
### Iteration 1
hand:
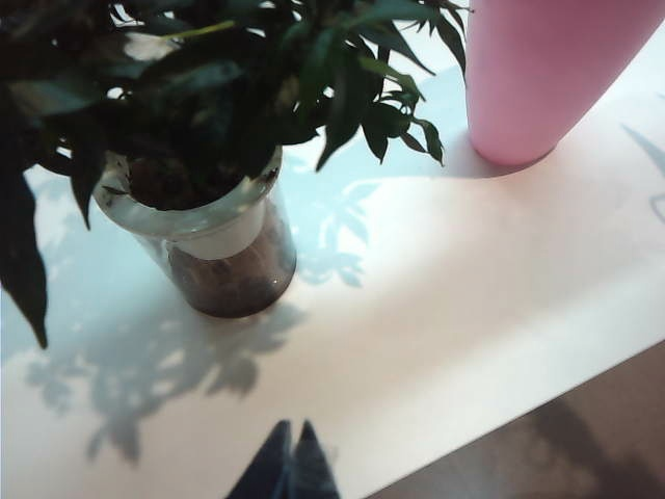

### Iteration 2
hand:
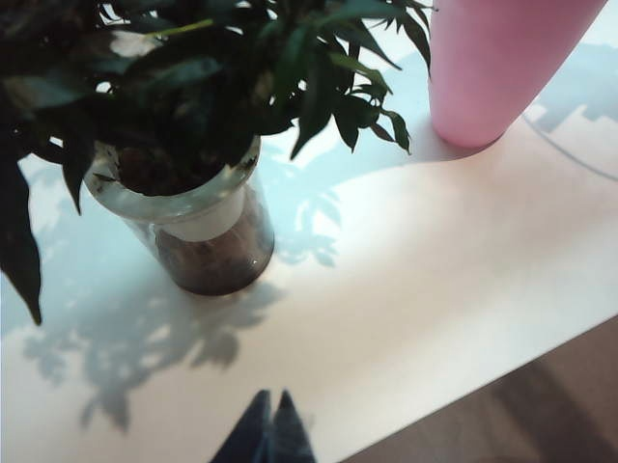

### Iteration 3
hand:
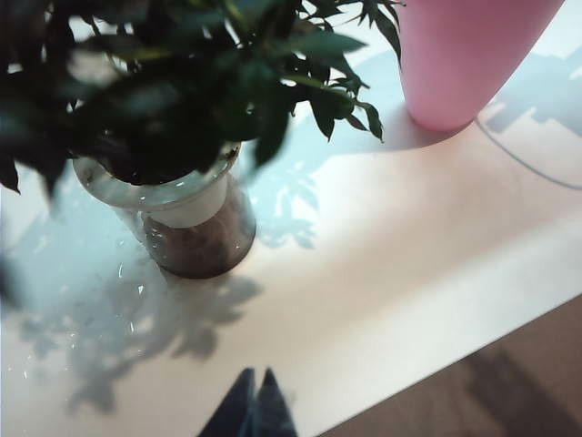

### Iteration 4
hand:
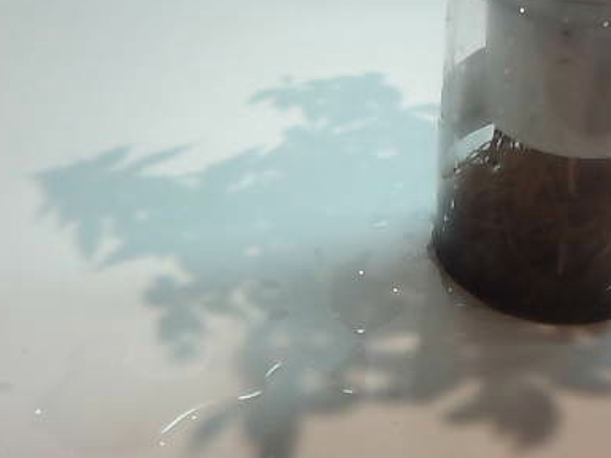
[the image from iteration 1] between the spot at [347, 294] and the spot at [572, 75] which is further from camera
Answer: the spot at [347, 294]
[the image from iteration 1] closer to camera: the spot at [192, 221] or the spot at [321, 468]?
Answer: the spot at [321, 468]
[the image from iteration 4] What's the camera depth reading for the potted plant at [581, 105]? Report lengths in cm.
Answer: 22.3 cm
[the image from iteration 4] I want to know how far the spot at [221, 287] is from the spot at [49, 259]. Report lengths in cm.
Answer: 8.1 cm
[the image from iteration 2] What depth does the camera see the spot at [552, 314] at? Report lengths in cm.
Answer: 35.4 cm
